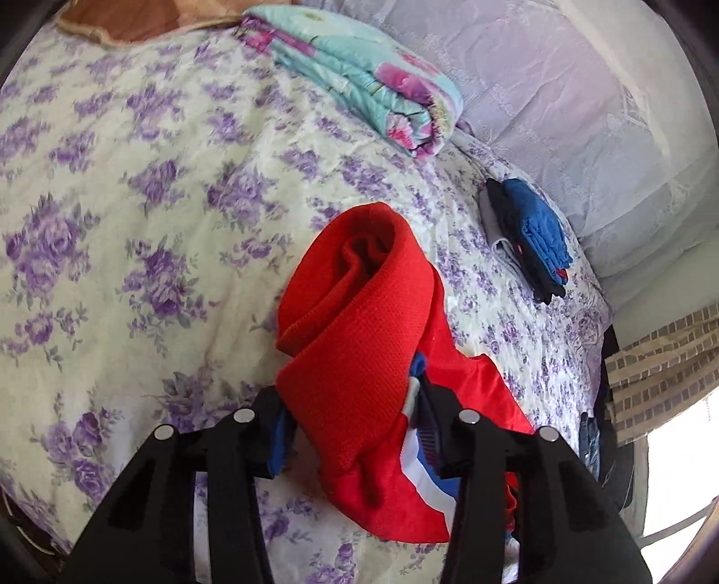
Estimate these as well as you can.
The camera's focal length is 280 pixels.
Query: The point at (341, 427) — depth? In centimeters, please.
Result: Depth: 8.2 cm.
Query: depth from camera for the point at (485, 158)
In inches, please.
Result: 24.3 in.
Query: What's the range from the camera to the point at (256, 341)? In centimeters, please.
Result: The depth is 14.3 cm.
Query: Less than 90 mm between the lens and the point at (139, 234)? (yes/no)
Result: no
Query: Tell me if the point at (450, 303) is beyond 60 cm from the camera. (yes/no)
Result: no
